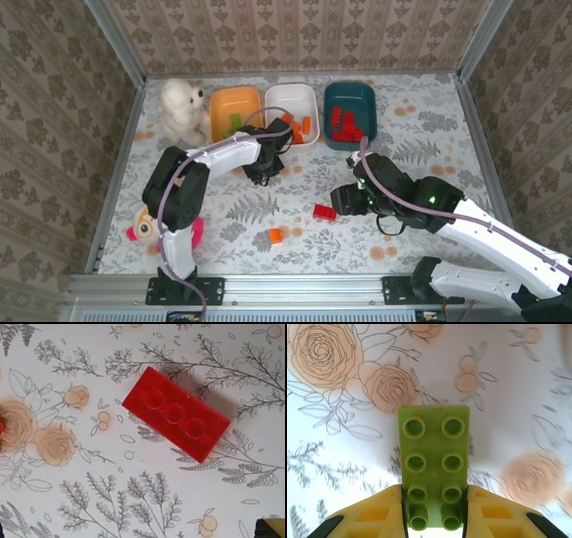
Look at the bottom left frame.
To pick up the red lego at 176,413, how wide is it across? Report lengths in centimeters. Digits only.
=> 3.2
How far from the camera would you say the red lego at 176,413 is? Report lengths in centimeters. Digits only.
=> 27.6
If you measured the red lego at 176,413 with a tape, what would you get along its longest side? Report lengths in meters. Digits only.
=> 0.064
